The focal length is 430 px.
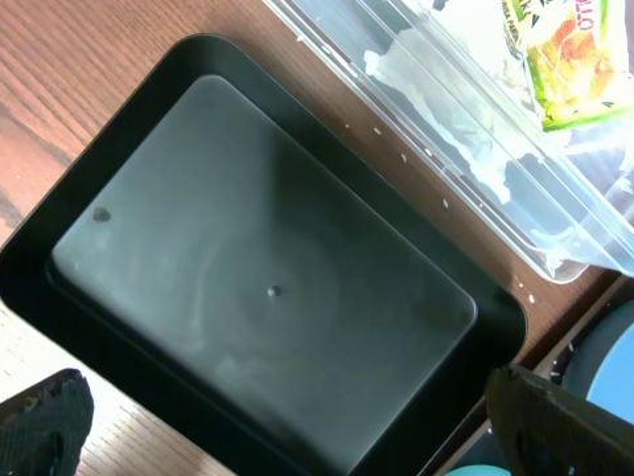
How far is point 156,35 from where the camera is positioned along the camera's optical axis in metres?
0.256

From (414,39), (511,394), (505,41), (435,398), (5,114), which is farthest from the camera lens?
(435,398)

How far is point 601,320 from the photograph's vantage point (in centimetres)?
31.7

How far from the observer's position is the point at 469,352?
0.980ft

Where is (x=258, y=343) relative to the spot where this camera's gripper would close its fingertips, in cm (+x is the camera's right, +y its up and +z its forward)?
(-3.1, -3.5, 18.4)

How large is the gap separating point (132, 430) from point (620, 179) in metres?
0.377

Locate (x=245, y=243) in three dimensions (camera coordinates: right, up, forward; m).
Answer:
(-0.047, -0.004, 0.273)

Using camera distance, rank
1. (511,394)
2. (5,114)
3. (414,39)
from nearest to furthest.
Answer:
1. (511,394)
2. (414,39)
3. (5,114)

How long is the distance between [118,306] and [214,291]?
6.1 cm

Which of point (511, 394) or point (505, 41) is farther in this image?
point (505, 41)

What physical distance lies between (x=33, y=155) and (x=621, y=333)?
38.2 centimetres

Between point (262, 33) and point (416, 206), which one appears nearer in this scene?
point (262, 33)

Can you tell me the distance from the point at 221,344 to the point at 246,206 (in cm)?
9.0

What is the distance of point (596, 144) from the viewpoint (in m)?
0.313

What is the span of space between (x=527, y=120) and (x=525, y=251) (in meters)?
0.142

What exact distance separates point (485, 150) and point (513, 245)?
88mm

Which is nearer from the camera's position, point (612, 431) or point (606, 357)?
point (612, 431)

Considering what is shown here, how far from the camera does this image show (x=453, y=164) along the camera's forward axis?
0.958 feet

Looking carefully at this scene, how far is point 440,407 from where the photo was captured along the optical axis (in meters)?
0.286

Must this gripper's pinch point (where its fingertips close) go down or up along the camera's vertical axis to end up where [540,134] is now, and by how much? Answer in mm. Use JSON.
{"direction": "up", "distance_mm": 79}

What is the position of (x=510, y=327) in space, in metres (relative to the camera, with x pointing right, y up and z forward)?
(0.123, -0.057, 0.283)

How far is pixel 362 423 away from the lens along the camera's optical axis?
29.6 cm

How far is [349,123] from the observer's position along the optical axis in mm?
282

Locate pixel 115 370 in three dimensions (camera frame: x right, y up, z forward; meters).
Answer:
(-0.117, -0.077, 0.240)

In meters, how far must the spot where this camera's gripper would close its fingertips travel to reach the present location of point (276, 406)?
0.206

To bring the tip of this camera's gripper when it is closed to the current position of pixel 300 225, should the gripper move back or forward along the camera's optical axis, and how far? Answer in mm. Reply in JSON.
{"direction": "forward", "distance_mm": 184}

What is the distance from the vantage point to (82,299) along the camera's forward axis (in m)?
0.256
